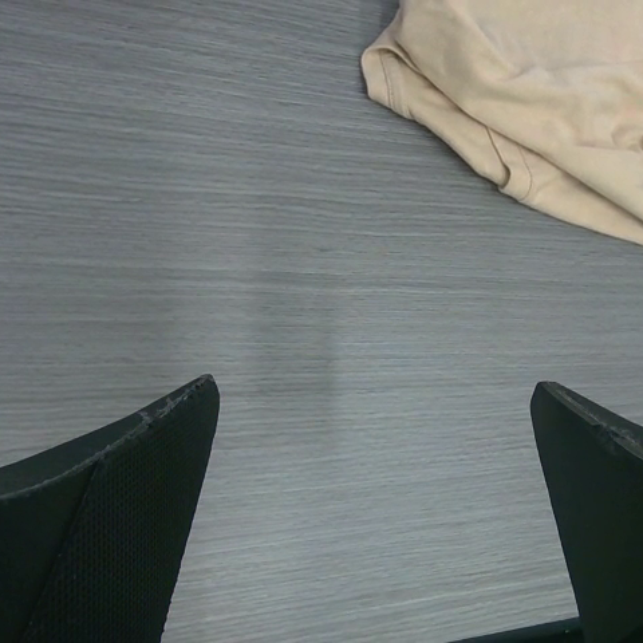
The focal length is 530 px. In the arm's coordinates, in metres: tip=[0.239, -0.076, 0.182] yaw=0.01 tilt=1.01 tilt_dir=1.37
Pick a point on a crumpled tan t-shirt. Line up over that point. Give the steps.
Crumpled tan t-shirt: pixel (604, 127)
Going straight down, the gripper lands at: (290, 384)
Error right in the image ≈ 0.212 m
Error up in the image ≈ 0.177 m
Image right, in the arm's axes = (cos(yaw), sin(yaw)) = (cos(0.01), sin(0.01)) = (1.000, 0.010)
Image up, in the arm's axes = (-sin(yaw), cos(yaw)) = (-0.010, 1.000)
Move = error right × image right + error up × image up = 0.212 × (1.000, 0.010) + 0.177 × (-0.010, 1.000) = (0.210, 0.179) m
Target = tip + move = (0.239, -0.076) + (0.210, 0.179) = (0.449, 0.103) m
Length of the move = √(0.210² + 0.179²) = 0.276 m
Lined up to begin with (within 0.02 m)? 0.276 ≥ 0.02, so no
